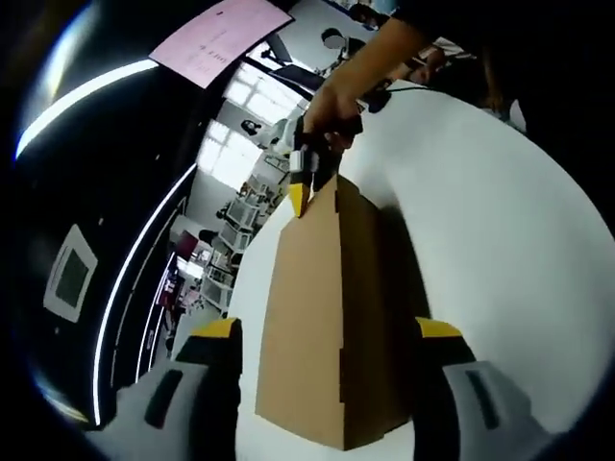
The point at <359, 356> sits 13.0 centimetres from the camera.
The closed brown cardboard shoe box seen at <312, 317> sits 16.9 centimetres from the camera.
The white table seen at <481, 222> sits 16.0 centimetres from the camera.
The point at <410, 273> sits 21.4 centimetres from the camera.
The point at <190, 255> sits 295.5 centimetres from the camera.
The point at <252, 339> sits 49.7 centimetres from the camera.
